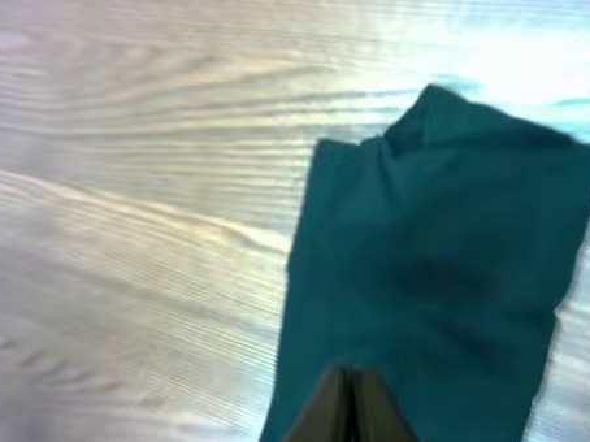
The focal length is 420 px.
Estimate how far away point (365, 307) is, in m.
0.28
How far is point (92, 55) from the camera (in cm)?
34.5
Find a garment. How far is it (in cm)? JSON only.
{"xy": [448, 203], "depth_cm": 25.6}
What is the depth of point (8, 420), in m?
0.42
